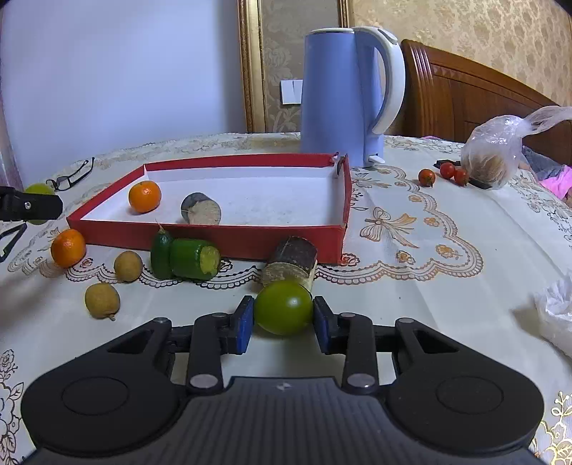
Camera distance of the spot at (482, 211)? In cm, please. 27.7 centimeters
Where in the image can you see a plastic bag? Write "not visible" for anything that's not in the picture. (494, 155)
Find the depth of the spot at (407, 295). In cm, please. 17.8 centimeters
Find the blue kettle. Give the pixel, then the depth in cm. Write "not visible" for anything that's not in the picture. (343, 96), 35.4 centimeters
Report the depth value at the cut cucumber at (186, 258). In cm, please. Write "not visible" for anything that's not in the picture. 19.3 centimeters
